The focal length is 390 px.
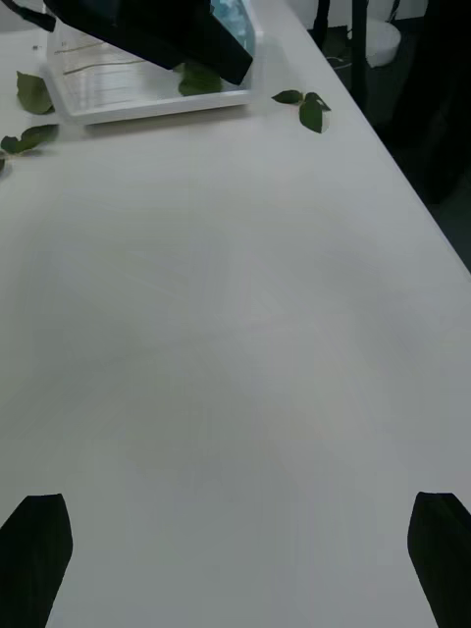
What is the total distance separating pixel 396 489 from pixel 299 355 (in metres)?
0.176

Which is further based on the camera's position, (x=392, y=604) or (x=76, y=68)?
(x=76, y=68)

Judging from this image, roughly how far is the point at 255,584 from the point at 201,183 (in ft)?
1.785

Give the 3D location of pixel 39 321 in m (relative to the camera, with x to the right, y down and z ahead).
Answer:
(-0.252, 0.008, 0.507)

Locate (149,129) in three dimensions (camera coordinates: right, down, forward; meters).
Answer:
(-0.148, -0.342, 0.702)

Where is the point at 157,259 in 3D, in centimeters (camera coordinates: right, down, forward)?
(-10.5, -8.0, 55.4)

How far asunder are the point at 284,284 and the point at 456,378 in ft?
0.788

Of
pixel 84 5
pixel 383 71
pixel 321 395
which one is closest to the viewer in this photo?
pixel 84 5

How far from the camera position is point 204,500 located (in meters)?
0.397

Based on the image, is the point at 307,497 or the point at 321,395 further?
the point at 321,395

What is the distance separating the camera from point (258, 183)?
0.625m

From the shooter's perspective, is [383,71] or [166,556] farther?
[383,71]

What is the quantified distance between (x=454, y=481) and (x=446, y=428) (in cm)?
5.5

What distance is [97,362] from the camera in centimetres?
47.6

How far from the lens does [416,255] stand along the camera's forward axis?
54.7cm

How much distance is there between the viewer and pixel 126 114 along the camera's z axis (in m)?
0.679

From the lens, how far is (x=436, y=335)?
1.591ft

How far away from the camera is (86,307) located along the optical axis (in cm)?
51.5

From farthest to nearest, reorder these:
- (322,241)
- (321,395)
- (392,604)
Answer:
(322,241) → (321,395) → (392,604)

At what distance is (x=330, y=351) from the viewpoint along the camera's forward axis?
477 millimetres

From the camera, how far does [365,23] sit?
1.049m

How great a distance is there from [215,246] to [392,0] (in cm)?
255.2

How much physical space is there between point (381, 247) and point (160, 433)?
1.295ft
